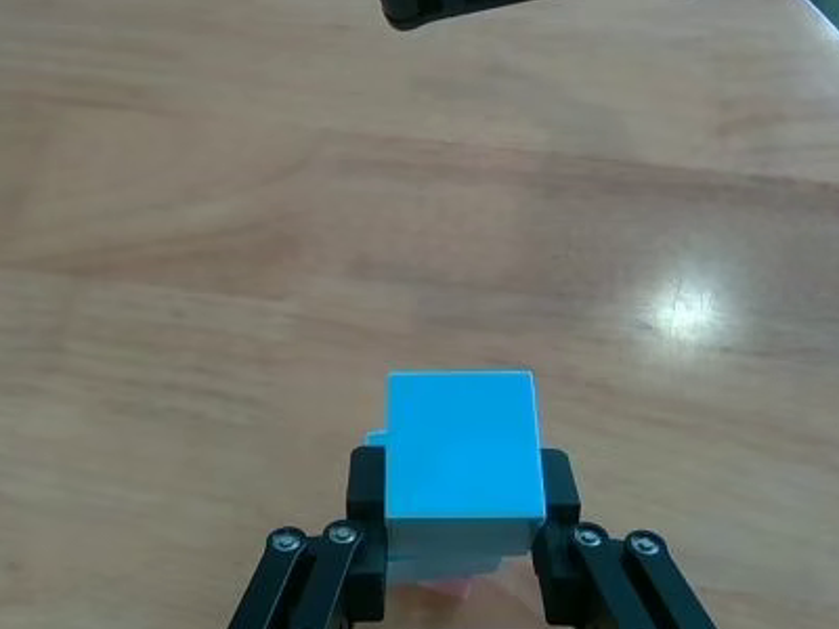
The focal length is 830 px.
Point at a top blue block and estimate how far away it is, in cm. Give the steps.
Location: (462, 428)
Edges: (386, 447), (538, 447)
Span in the image = 538 - 386 = 152 px
Physical span ≈ 2.9 cm
Depth = focal length * physical span / span in the image = 830 * 2.9 / 152 = 15.8 cm
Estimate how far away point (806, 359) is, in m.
0.27
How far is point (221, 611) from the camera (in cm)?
23.2
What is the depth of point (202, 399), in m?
0.26
